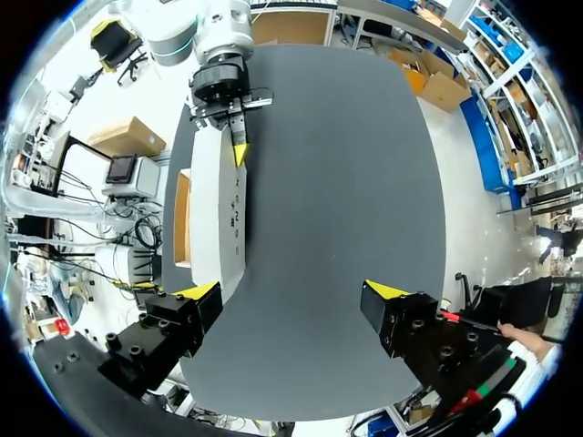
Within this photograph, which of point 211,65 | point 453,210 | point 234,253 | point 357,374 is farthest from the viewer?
point 453,210

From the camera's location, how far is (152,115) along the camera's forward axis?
1.22 meters

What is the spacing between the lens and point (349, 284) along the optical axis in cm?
36.7

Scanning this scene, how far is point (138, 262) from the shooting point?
85.5 centimetres

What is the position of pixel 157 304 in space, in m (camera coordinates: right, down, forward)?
(-0.059, 0.037, 0.061)

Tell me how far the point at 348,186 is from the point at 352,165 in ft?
0.17

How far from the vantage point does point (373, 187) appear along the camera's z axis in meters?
0.39

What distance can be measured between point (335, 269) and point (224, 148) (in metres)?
0.30

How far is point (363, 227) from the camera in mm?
381

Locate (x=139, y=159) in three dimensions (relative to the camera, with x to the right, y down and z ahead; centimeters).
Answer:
(-92.4, -35.7, 83.8)

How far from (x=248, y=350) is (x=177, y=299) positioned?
0.38m

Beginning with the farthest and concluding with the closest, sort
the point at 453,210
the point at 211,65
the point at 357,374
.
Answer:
the point at 453,210 > the point at 357,374 > the point at 211,65

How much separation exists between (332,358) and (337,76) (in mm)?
732

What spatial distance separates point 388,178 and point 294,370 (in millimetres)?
494

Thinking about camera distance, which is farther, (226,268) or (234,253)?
(234,253)

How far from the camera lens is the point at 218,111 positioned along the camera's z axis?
24.0 centimetres

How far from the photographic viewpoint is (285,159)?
39.3 cm

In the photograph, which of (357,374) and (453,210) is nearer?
(357,374)

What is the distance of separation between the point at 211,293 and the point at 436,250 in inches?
19.51

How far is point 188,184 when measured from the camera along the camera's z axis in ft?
1.26

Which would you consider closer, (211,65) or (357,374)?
(211,65)

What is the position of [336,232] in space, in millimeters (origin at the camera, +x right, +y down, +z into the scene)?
(86, 27, 379)

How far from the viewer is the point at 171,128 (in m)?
1.20
